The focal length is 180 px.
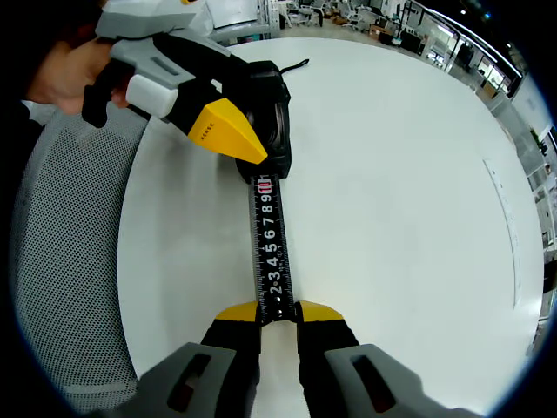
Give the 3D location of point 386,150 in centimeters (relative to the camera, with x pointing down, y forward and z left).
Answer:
(-7.2, 17.0, -11.7)

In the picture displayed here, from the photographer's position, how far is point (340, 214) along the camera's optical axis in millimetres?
148

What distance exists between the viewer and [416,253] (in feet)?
0.43

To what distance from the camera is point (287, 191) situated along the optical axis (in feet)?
0.51

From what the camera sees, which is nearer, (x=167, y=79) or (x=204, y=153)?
(x=167, y=79)

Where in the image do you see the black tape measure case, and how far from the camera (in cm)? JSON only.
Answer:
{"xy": [268, 91], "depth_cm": 10.0}

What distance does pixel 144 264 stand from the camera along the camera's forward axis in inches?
5.50

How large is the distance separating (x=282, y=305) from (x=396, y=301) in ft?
0.32

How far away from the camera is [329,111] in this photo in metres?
0.19

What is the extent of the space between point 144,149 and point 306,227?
9.20 inches

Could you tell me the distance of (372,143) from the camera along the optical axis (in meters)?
0.17

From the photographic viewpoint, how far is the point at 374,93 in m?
0.21

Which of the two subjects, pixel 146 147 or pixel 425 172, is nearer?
pixel 425 172

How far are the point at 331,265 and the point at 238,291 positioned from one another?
0.07 metres

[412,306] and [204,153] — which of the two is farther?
[204,153]

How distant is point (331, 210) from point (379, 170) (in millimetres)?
71

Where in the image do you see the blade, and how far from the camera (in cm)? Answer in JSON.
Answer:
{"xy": [268, 236], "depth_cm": 12.6}

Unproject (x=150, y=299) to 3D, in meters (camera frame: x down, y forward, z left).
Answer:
(0.079, 0.128, 0.123)

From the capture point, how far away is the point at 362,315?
0.12 metres
